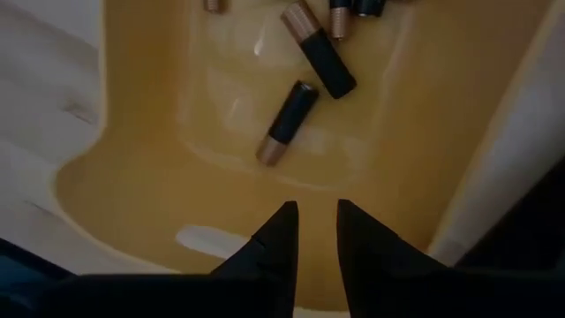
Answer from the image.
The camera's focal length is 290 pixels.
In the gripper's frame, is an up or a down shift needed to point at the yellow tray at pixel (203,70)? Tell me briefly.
Move the gripper up.

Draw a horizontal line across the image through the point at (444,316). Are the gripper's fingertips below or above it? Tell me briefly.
The gripper's fingertips appear above the point at (444,316) in the image.

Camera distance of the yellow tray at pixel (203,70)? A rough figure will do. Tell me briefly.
About 0.16 meters.

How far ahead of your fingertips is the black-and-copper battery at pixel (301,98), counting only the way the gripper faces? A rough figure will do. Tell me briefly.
Roughly 0.05 meters.

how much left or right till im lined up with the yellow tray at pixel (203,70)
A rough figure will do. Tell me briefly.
Close to 0.06 meters to the left.

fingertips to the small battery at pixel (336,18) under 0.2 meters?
Yes.

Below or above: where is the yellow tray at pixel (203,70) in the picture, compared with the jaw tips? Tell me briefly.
The yellow tray at pixel (203,70) appears above the jaw tips in the picture.

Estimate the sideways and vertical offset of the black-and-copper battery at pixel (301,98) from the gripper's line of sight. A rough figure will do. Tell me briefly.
Adjust 0.00 meters to the left and 0.03 meters up.

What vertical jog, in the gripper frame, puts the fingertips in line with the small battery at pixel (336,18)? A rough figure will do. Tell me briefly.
You'd move 0.07 meters up.

